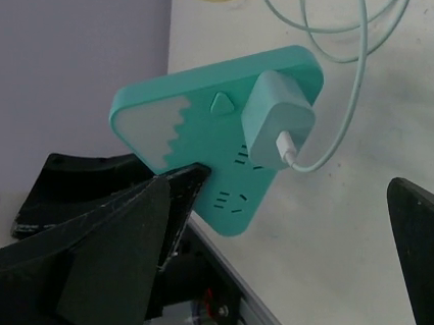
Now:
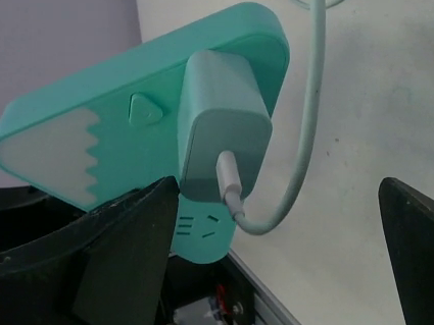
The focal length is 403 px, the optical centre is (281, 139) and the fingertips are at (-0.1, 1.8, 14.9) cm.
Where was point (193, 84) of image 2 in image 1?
[265, 88]
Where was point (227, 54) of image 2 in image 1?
[285, 75]
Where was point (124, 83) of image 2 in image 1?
[214, 83]
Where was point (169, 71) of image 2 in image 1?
[245, 80]
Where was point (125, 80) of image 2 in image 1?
[215, 82]
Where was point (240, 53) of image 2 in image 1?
[293, 76]
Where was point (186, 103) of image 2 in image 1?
[256, 101]
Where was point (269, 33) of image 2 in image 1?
[314, 65]
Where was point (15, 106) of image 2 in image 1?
[131, 88]
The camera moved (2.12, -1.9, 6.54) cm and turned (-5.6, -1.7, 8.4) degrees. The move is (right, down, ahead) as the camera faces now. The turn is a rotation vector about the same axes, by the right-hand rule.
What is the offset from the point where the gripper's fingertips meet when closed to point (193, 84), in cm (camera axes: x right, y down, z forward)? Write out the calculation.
In image 1: (265, 88)
Lens distortion: small
Without the rotation = (265, 88) rotated by (5.6, 1.7, -8.4) degrees = (266, 50)
Disparity in x = 266 - 193 = 73 px
Pixels from centre = 266 - 281 = -15 px
Depth = (focal length * move right - pixels from centre * move ahead) / disparity = (403 * 2.12 - (-15) * 6.54) / 73 = (854.36 - (-98.1)) / 73 = 952.46 / 73 = 13.0 cm
Right of the camera = (x - centre x) * depth / focal length = (193 - 281) * 13.0 / 403 = -2.8 cm
Down from the camera = (y - centre y) * depth / focal length = (84 - 139) * 13.0 / 403 = -1.8 cm
From the fingertips = (right, down, depth) - fingertips = (-2.8, -1.8, 13.0) - (-0.1, 1.8, 14.9) = (-2.7, -3.6, -1.9) cm
Would closing now pinch that exact spot? no
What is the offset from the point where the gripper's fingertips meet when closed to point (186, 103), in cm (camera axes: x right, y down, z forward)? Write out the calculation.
In image 1: (256, 101)
Lens distortion: small
Without the rotation = (256, 101) rotated by (5.6, 1.7, -8.4) degrees = (259, 64)
Disparity in x = 259 - 186 = 73 px
Pixels from centre = 259 - 281 = -22 px
Depth = (focal length * move right - pixels from centre * move ahead) / disparity = (403 * 2.12 - (-22) * 6.54) / 73 = (854.36 - (-143.88)) / 73 = 998.24 / 73 = 13.7 cm
Right of the camera = (x - centre x) * depth / focal length = (186 - 281) * 13.7 / 403 = -3.2 cm
Down from the camera = (y - centre y) * depth / focal length = (103 - 139) * 13.7 / 403 = -1.2 cm
From the fingertips = (right, down, depth) - fingertips = (-3.2, -1.2, 13.7) - (-0.1, 1.8, 14.9) = (-3.1, -3.0, -1.2) cm
Would closing now pinch that exact spot? no
